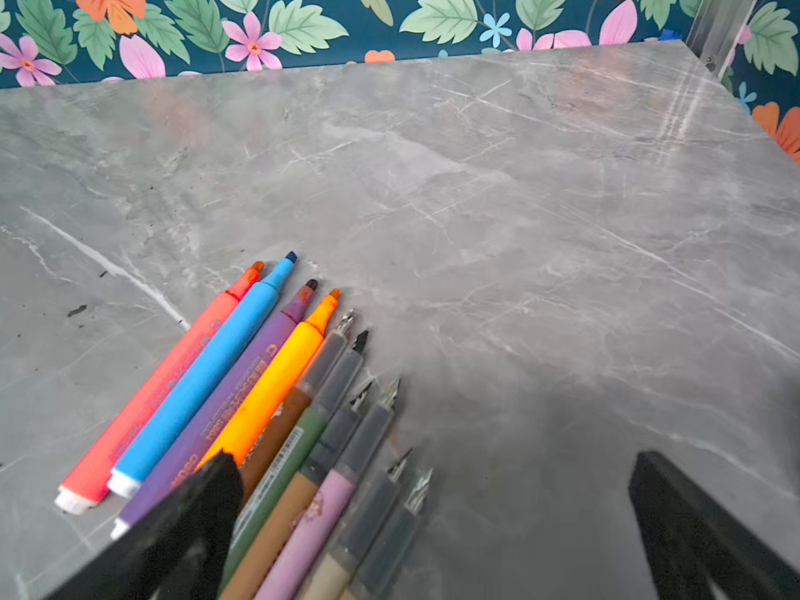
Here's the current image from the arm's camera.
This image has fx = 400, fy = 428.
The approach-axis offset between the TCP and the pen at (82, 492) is 3.9 cm.
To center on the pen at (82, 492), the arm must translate left.
